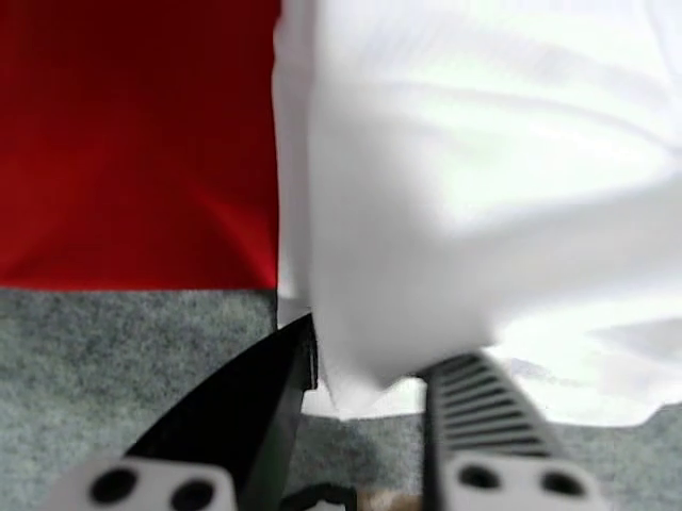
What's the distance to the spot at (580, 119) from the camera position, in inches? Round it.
About 5 inches.
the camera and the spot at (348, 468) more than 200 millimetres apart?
no
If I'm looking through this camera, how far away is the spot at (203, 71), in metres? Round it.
Somewhere near 0.09 metres.
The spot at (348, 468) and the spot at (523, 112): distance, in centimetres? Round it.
Best guess: 13 centimetres.
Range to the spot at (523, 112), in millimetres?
That's 119 millimetres.
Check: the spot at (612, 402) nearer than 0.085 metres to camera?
no
